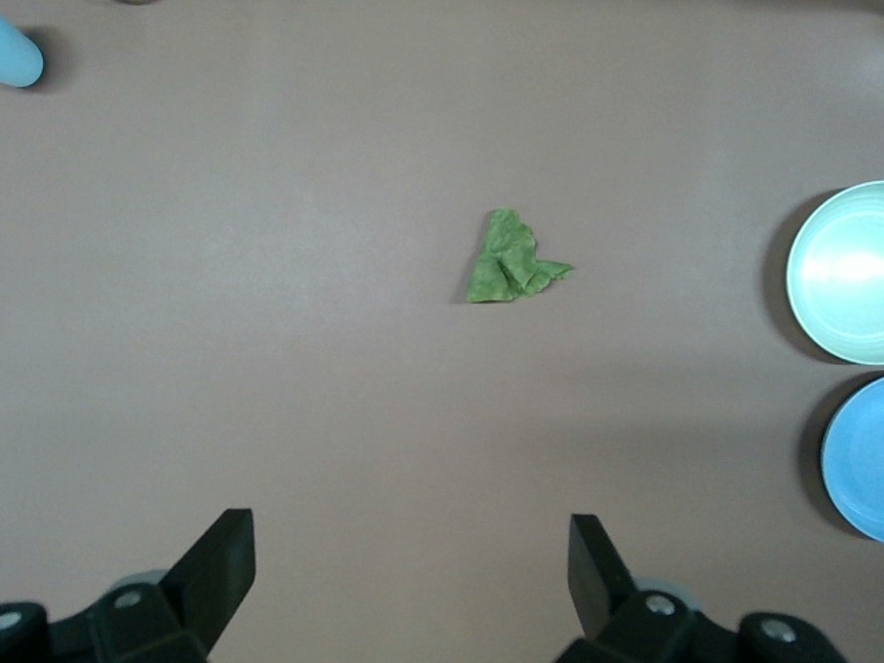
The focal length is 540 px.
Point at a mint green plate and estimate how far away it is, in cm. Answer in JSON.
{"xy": [836, 258], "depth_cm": 58.7}
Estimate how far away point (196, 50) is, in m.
0.618
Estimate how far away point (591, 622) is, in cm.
12.5
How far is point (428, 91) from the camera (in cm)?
60.8
